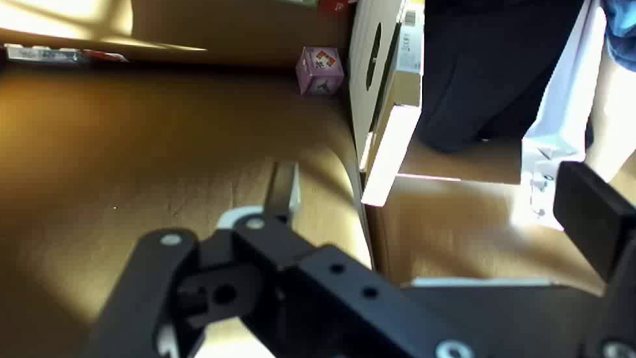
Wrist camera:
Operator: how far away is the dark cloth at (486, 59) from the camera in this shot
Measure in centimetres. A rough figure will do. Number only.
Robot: 63
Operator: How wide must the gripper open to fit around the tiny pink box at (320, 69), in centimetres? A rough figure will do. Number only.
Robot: 8
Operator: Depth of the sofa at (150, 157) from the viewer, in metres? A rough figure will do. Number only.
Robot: 0.67
